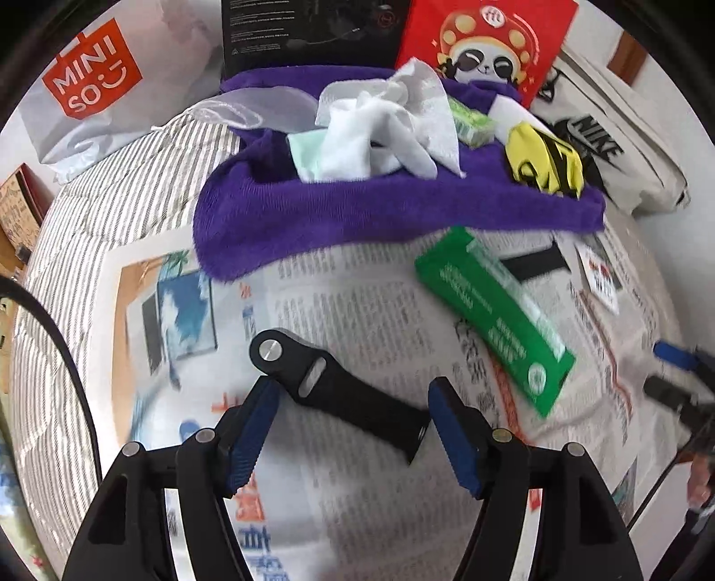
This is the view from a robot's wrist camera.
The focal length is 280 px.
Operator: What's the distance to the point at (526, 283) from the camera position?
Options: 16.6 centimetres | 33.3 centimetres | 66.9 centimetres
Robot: 16.6 centimetres
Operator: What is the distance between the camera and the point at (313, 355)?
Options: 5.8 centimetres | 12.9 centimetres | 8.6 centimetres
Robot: 12.9 centimetres
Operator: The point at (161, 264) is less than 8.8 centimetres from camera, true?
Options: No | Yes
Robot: No
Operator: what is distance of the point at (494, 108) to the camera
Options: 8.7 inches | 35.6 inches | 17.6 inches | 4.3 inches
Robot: 8.7 inches
